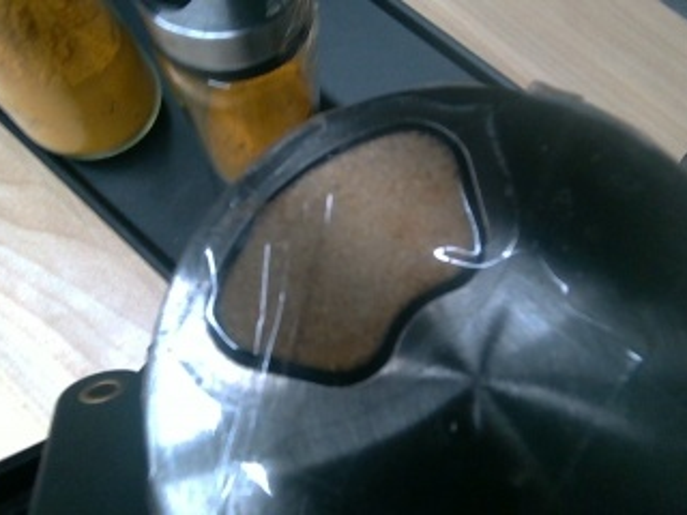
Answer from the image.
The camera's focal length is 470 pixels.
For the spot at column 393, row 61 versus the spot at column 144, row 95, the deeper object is the spot at column 393, row 61.
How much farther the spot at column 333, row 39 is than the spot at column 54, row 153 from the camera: 40 millimeters.
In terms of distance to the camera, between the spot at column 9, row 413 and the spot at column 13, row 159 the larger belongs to the spot at column 13, row 159.
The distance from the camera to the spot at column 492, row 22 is 318 millimeters.
